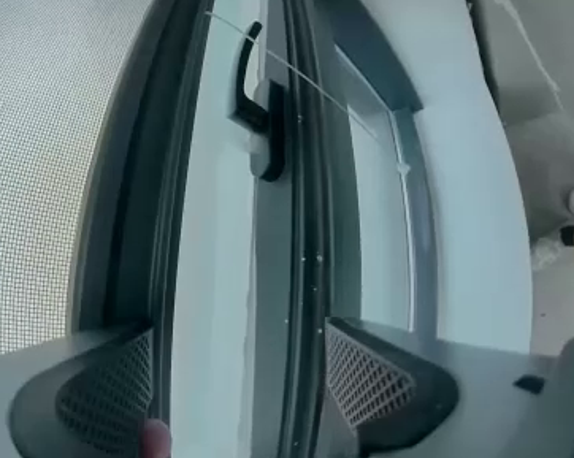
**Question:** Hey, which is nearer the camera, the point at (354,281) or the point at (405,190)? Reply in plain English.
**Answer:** When the point at (354,281) and the point at (405,190) are compared by distance to the camera, the closer is the point at (354,281).

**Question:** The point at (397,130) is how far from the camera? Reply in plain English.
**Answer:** In this image, the depth of the point at (397,130) is roughly 824 mm.

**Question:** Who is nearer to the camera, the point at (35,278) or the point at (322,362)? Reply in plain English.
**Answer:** Measured from the camera, the closer of the point at (35,278) and the point at (322,362) is the point at (35,278).

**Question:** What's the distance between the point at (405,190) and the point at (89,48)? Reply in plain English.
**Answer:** The real-world distance between the point at (405,190) and the point at (89,48) is approximately 872 mm.

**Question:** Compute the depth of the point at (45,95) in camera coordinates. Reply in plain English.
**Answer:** In this image, the depth of the point at (45,95) is roughly 100 mm.

